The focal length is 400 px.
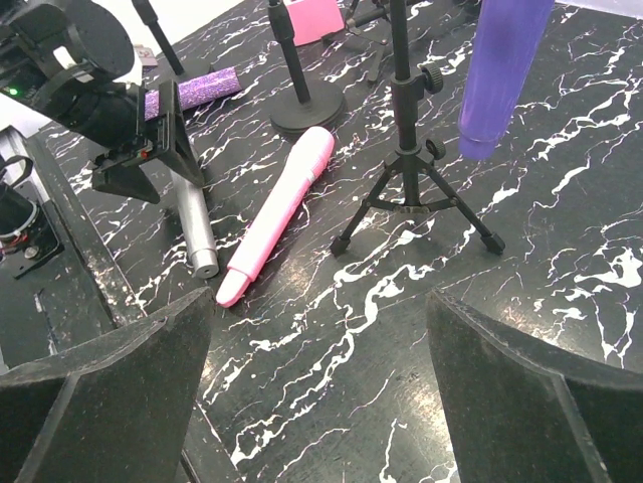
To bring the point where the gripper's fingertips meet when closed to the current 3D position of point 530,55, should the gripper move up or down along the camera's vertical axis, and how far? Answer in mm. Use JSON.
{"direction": "up", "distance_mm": 121}

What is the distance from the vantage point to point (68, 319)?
1.480ft

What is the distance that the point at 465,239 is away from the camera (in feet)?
1.26

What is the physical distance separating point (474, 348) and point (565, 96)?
0.48 m

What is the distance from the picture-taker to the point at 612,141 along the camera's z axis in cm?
41.0

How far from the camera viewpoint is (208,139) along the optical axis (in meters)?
0.58

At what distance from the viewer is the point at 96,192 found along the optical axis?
57.3 cm

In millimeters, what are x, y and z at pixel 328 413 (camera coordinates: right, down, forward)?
(5, 138, 325)

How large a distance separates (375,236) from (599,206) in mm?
214

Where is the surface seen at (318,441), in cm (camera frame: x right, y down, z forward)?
(-0.2, 15.7, 31.4)

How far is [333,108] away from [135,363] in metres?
0.50

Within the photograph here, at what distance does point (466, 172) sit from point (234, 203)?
10.85 inches

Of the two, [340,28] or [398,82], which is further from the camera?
[340,28]

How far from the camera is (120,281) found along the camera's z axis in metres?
0.47

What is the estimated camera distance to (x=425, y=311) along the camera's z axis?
354 mm

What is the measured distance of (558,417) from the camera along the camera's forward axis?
0.07m

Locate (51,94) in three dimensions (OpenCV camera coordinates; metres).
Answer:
(-0.235, -0.132, 0.339)

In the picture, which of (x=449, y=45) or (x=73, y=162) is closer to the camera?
(x=449, y=45)

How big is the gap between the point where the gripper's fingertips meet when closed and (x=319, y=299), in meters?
0.24

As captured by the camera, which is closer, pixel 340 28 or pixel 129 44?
pixel 129 44

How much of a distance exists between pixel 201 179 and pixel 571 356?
453mm

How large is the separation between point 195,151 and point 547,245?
452mm

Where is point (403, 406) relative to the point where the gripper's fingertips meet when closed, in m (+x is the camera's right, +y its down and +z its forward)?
(0.067, 0.108, 0.165)

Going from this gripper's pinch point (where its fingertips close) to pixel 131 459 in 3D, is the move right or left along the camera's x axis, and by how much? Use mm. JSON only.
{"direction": "left", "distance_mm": 41}

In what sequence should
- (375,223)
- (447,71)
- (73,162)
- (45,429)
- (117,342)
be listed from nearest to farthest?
(45,429), (117,342), (375,223), (447,71), (73,162)

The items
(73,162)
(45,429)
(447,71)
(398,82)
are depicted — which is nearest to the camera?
(45,429)

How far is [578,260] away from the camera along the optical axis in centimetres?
34.7
